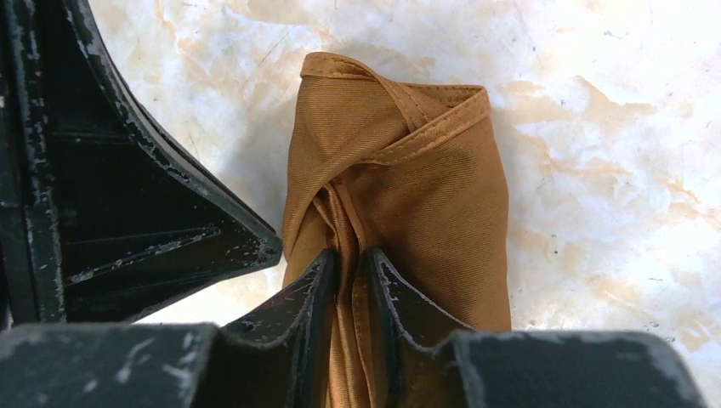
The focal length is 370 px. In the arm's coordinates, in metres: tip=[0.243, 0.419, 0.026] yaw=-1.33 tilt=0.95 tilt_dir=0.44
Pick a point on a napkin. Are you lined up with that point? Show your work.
Napkin: at (425, 195)
Going straight down, the gripper lands at: (350, 257)
Error right in the image: about 0.031 m
Error up in the image: about 0.023 m
Image right, in the arm's axes = (cos(yaw), sin(yaw)) = (cos(-1.33), sin(-1.33)) = (0.238, -0.971)
Image up, in the arm's axes = (-sin(yaw), cos(yaw)) = (0.971, 0.238)
Move = error right * image right + error up * image up = 0.031 * (0.238, -0.971) + 0.023 * (0.971, 0.238) = (0.030, -0.025) m
Goal = tip + move = (0.243, 0.419) + (0.030, -0.025) = (0.273, 0.394) m
Length of the move = sqrt(0.030^2 + (-0.025)^2) = 0.039 m
Lined up (within 0.02 m)? 0.039 >= 0.02, so no
